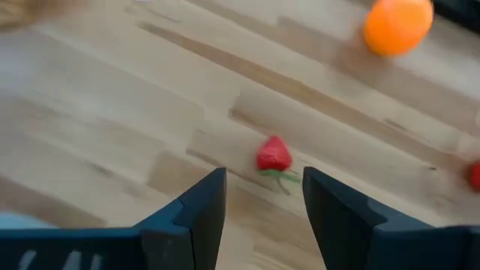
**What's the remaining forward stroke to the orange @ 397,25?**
About 12.7 cm.

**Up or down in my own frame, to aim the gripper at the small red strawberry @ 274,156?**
Down.

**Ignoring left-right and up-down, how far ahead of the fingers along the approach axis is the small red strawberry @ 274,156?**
About 10.2 cm.

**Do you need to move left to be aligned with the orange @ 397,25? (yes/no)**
No.

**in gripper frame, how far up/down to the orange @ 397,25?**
Up by 7.2 cm.

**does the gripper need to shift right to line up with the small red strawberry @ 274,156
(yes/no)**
Yes.

